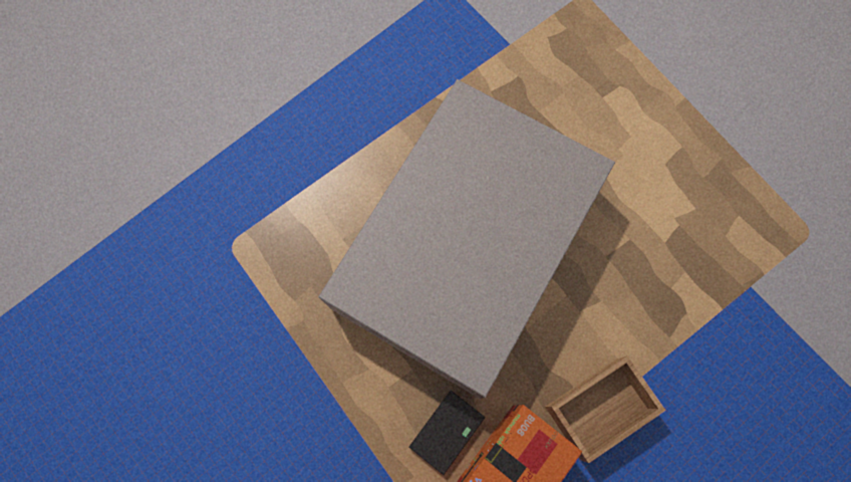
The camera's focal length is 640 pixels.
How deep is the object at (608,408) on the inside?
0.03 m

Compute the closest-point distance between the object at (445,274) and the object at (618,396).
0.05 m

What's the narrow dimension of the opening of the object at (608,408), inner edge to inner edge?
0.04 m

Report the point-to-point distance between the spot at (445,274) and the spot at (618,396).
0.18 m

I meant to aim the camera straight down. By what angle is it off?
15°

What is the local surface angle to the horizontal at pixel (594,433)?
0°

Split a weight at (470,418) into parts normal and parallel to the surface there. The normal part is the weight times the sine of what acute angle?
90°

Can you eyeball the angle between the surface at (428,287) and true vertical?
90°

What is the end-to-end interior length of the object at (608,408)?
0.07 m

